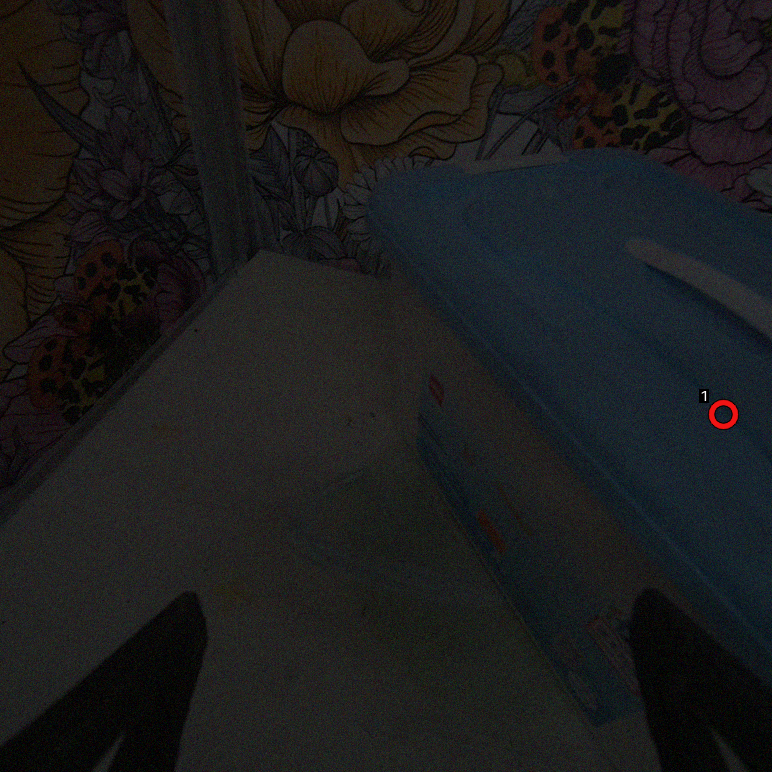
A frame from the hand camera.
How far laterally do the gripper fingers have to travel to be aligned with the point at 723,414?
Maybe 0.105 m right.
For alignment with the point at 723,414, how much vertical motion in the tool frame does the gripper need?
Move 0.007 m up.
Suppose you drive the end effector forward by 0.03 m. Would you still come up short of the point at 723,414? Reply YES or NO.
YES
